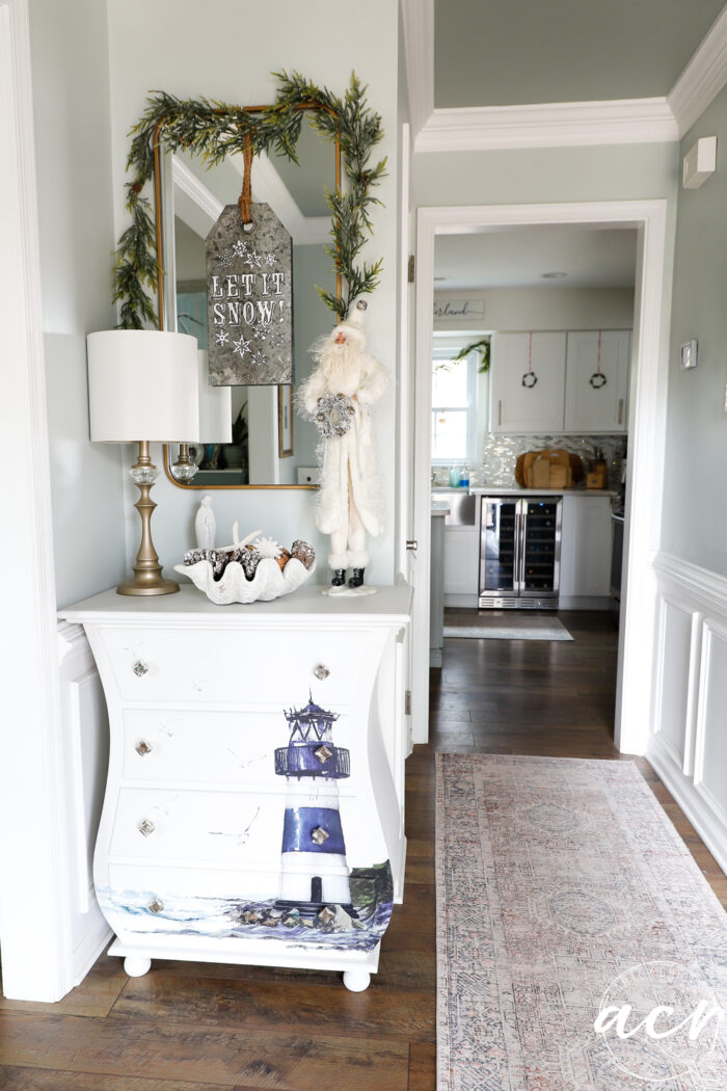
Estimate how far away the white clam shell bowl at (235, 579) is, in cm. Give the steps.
Edges: (175, 571), (316, 565)
Real size ≈ 34.4 cm
Size in the image = √((316 − 175)² + (571 − 565)²) = 141 px
Focal length ≈ 740 px
Distance = focal length × real size ÷ size in the image = 740 × 34.4 ÷ 141 = 180.5 cm
